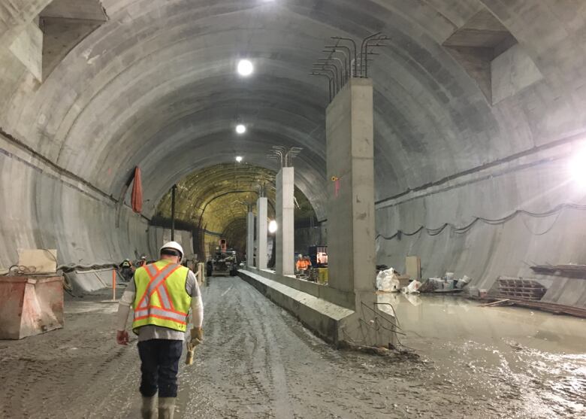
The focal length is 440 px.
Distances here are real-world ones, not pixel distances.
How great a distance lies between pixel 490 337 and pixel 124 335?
618 cm

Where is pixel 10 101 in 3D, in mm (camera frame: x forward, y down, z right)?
(9742, -2381, -6270)

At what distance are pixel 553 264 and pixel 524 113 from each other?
4075 millimetres

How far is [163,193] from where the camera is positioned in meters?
27.8

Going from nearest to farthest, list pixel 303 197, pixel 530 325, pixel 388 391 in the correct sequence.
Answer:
pixel 388 391
pixel 530 325
pixel 303 197

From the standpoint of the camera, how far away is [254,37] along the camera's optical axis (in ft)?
43.5

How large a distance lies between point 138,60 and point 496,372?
11653 mm

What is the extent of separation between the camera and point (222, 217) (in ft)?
154

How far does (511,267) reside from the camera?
12555 mm

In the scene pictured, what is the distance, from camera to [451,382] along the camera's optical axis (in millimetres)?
4801

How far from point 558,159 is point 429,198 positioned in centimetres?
644

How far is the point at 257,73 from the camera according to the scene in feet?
52.0

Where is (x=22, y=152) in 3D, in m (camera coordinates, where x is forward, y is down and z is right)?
(11.02, -1.43, -6.79)

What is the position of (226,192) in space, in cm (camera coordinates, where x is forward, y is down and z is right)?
(3988, -157, -603)

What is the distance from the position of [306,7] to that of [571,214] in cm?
859

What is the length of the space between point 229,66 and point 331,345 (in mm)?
11167

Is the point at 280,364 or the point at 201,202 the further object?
the point at 201,202

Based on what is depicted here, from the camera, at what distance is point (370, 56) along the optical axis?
14.0 metres

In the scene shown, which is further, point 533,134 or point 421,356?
point 533,134

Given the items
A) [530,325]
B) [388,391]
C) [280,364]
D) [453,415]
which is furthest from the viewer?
[530,325]

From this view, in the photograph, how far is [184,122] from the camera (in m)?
19.4

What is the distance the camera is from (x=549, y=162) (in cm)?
1146

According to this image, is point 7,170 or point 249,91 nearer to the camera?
point 7,170
